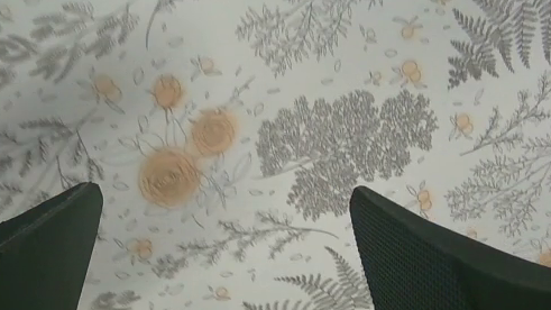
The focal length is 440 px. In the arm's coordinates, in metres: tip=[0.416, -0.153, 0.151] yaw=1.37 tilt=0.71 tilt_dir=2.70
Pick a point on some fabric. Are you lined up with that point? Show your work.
Fabric: at (230, 46)
Going straight down, the gripper lands at: (181, 128)
Gap right in the picture ≈ 0.031 m
Gap up in the picture ≈ 0.051 m
Picture right, in the arm's axes = (cos(yaw), sin(yaw)) = (cos(1.37), sin(1.37)) = (0.199, 0.980)
Picture up, in the arm's axes = (-sin(yaw), cos(yaw)) = (-0.980, 0.199)
Move = gap right · picture right + gap up · picture up = 0.031 · (0.199, 0.980) + 0.051 · (-0.980, 0.199) = (-0.044, 0.041) m
New position = tip + move = (0.416, -0.153) + (-0.044, 0.041) = (0.372, -0.112) m
Length of the move = √((-0.044)² + 0.041²) = 0.060 m
Lined up (within 0.02 m)? 0.060 ≥ 0.02, so no
